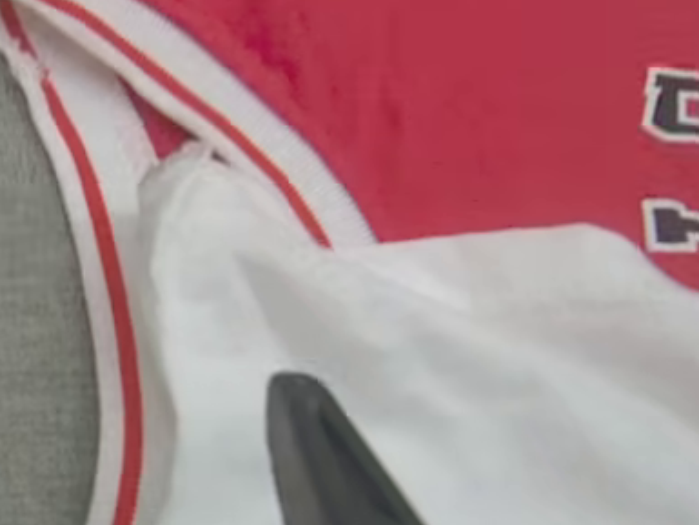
> Who is nearer to the camera, the spot at pixel 224,413 or the spot at pixel 659,33?
spot at pixel 224,413
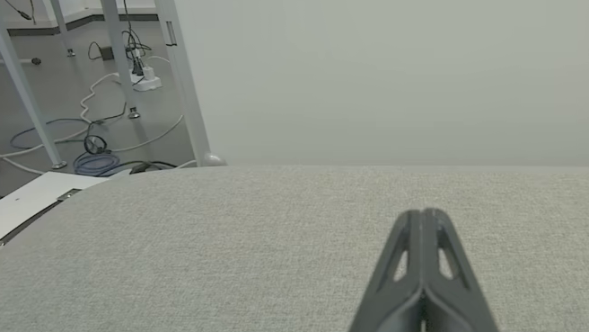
> Who is nearer to the camera, the spot at pixel 454,86 or the spot at pixel 13,328?
spot at pixel 13,328
